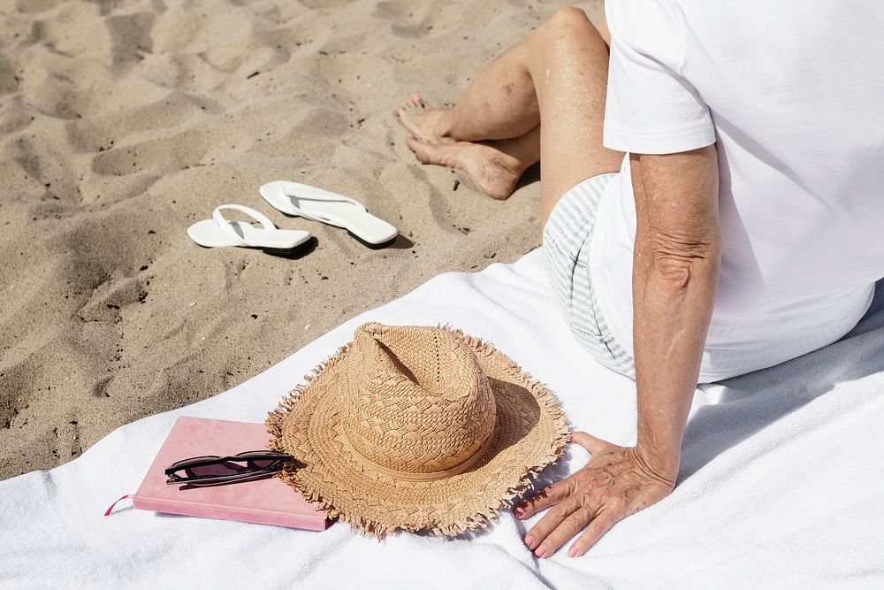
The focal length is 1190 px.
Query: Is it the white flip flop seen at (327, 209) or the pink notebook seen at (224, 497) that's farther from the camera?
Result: The white flip flop
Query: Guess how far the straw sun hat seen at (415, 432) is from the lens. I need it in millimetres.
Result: 1382 mm
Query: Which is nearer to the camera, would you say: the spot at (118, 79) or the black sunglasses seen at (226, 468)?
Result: The black sunglasses seen at (226, 468)
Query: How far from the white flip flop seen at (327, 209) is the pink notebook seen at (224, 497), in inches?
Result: 29.9 in
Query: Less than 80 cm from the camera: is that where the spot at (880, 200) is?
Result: Nope
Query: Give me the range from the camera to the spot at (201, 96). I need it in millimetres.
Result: 2492 mm
